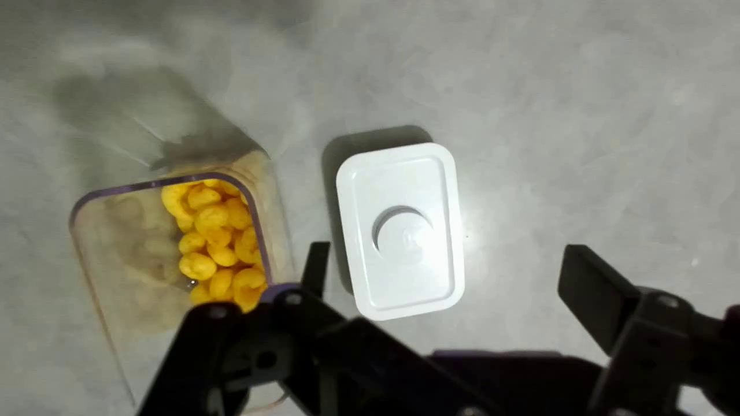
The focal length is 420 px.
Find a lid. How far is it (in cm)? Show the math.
Position in the image: (405, 282)
Endpoints: (344, 241), (461, 222)
Apparent size = sqrt((461 - 344)^2 + (241 - 222)^2) = 119 px
Actual size: about 11.0 cm
Distance = focal length * actual size / apparent size = 420 * 11.0 / 119 = 38.8 cm
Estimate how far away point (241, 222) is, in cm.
34.5
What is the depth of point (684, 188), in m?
0.428
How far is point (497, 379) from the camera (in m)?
0.088
